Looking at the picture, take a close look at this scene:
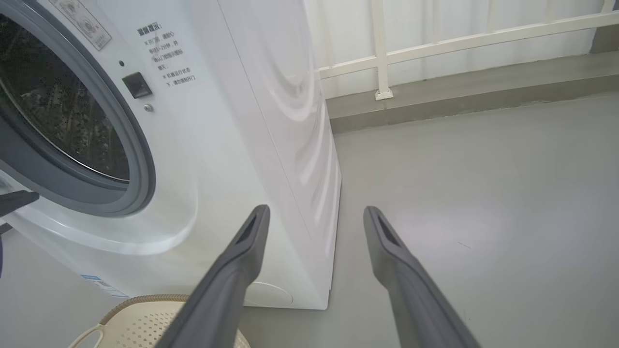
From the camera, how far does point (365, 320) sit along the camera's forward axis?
0.421 metres

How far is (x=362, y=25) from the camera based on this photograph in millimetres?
876

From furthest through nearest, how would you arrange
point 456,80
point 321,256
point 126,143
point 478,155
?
point 456,80, point 478,155, point 321,256, point 126,143

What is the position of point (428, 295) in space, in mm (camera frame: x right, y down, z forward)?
(32, 33, 62)

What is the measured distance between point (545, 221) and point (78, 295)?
1209 mm

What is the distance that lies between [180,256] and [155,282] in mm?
154

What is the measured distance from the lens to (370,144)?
897mm

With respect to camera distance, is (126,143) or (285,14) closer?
(126,143)

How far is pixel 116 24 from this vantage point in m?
0.172

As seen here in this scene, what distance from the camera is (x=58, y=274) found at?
754 millimetres

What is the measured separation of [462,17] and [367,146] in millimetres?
582

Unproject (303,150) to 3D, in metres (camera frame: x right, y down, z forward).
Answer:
(-0.007, -0.035, 0.377)

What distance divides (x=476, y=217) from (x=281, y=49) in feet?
1.778

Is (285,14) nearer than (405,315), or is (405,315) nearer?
(405,315)

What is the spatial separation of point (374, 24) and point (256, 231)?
0.967 meters

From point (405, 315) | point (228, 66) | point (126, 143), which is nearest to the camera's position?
point (405, 315)

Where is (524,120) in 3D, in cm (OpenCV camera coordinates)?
(73.6, -17.6, 78.1)

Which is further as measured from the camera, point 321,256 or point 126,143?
point 321,256

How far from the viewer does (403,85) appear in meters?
1.073

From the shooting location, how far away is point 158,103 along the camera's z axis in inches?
9.00

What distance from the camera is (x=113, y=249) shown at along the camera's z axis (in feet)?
1.348

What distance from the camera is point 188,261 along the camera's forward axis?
0.387 m

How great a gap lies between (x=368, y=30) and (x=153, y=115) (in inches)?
34.90
